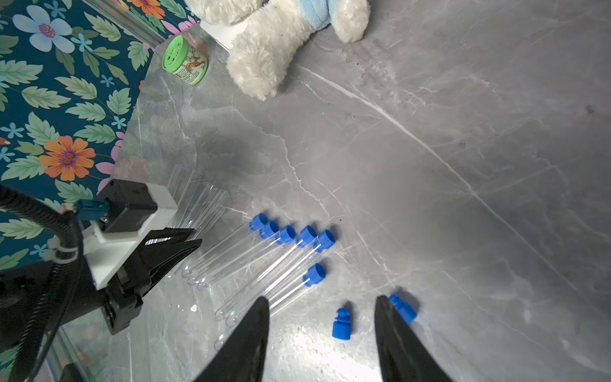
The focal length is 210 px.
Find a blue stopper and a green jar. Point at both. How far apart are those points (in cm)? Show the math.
Blue stopper: at (342, 325), depth ≈ 17.8 cm
Green jar: at (185, 62), depth ≈ 39.6 cm
Offset across the image ≈ 41.6 cm
Depth offset = 39.6 - 17.8 = 21.8 cm
Total distance = √(offset across the image² + depth offset²) = √(41.6² + 21.8²) = 47.0 cm
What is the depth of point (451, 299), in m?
0.156
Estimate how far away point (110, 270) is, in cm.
18.4
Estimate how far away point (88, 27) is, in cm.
54.4
